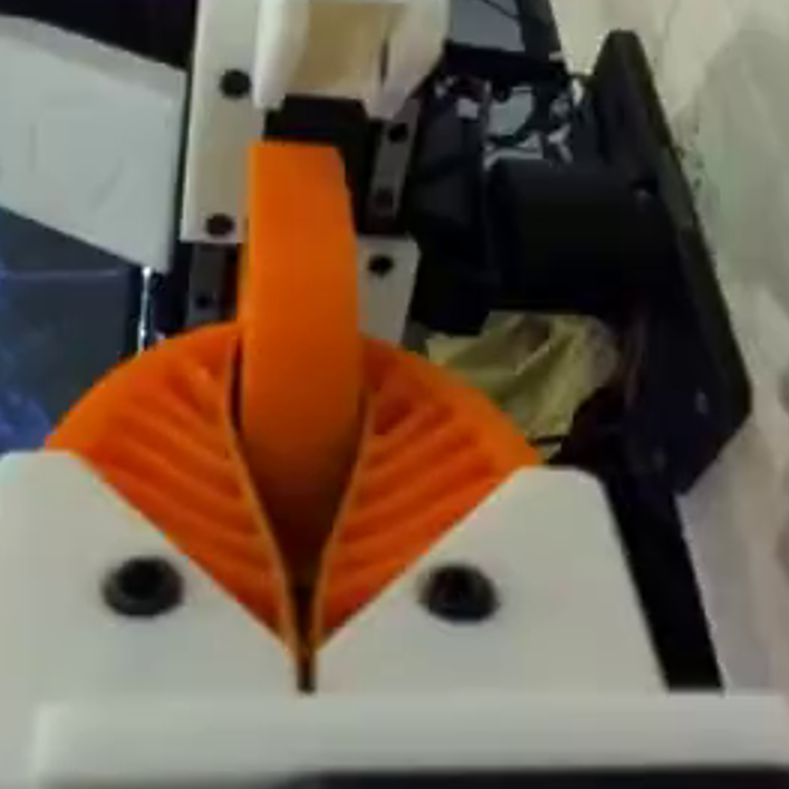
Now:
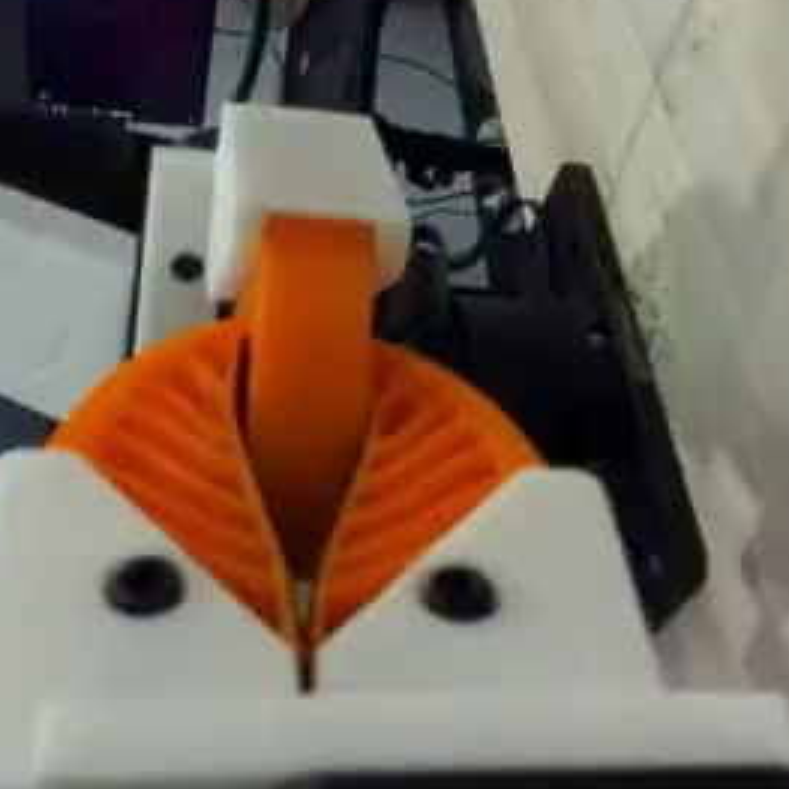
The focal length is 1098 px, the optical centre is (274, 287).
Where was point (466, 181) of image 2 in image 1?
[523, 93]
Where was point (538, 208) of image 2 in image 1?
[586, 81]
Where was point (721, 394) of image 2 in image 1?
[765, 230]
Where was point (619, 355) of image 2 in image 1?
[665, 208]
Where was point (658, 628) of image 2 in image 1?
[707, 469]
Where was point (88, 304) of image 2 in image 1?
[137, 135]
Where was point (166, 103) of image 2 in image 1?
hidden
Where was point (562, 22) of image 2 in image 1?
out of view
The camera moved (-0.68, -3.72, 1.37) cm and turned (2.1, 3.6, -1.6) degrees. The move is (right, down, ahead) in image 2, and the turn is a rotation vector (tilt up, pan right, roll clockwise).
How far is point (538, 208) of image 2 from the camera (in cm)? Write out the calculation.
Same point in image 1: (586, 81)
Lens distortion: small
With the camera's turn undone = (586, 81) rotated by (-2.1, -3.6, 1.6) degrees = (516, 133)
Parallax in y = 133 - 208 = -75 px
Pixels from centre = 133 - 287 = -154 px
Depth = (focal length · move down - pixels from centre · move ahead) / parallax = (1098 · (-3.72) - (-154) · 1.37) / (-75) = (-4084.56 - (-210.98)) / (-75) = -3873.58 / (-75) = 51.6 cm
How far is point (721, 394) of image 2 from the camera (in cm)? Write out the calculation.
Same point in image 1: (765, 230)
Lens distortion: small
With the camera's turn undone = (765, 230) rotated by (-2.1, -3.6, 1.6) degrees = (685, 284)
Parallax in y = 284 - 394 = -110 px
Pixels from centre = 284 - 287 = -3 px
Depth = (focal length · move down - pixels from centre · move ahead) / parallax = (1098 · (-3.72) - (-3) · 1.37) / (-110) = (-4084.56 - (-4.11)) / (-110) = -4080.45 / (-110) = 37.1 cm
